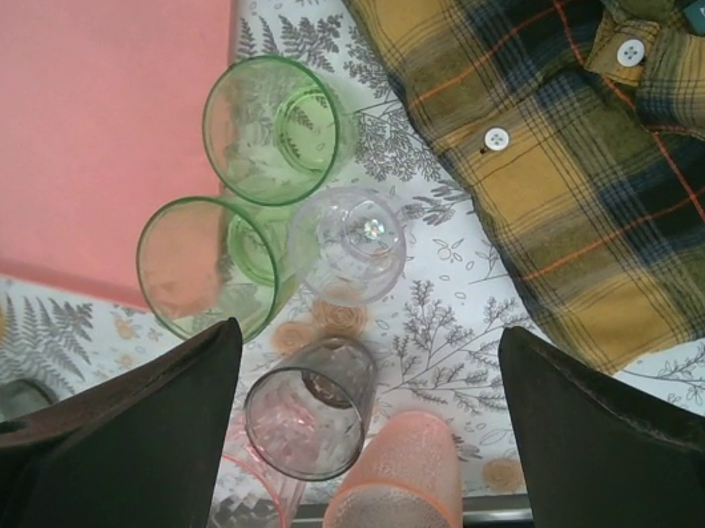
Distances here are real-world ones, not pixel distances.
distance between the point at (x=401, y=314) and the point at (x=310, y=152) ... 122 mm.
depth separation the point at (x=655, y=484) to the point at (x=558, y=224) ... 212 mm.
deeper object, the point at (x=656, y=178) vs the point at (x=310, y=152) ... The point at (x=310, y=152).
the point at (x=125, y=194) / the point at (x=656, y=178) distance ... 339 mm.
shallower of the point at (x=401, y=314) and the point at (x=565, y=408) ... The point at (x=565, y=408).
